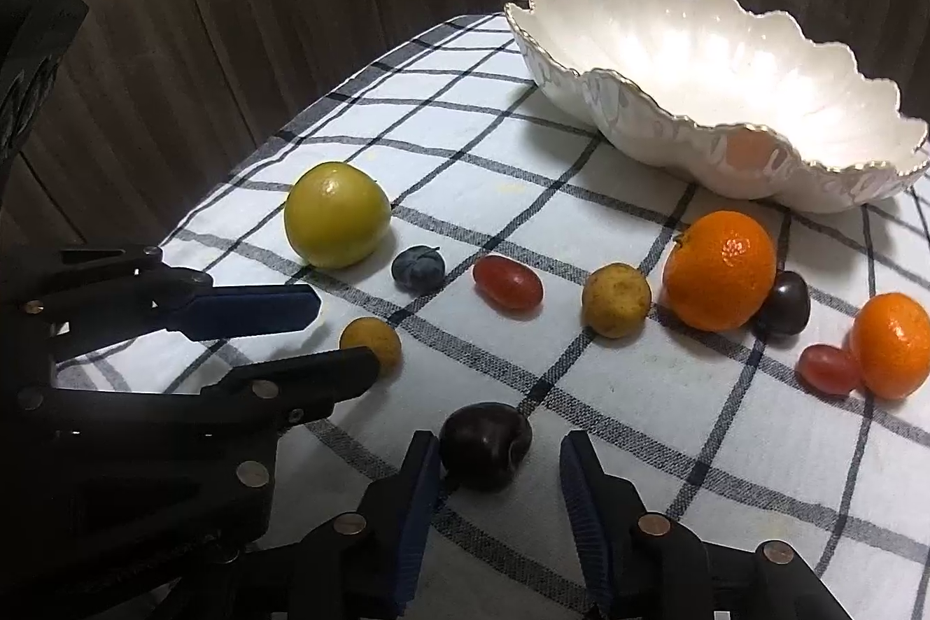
From the camera, how far is the dark cherry at [485, 439] (cm)? A rough figure will do. Write numbers in words. -> Twelve centimetres
Which is farther away in this picture, the checked cloth or the scalloped white bowl? -> The scalloped white bowl
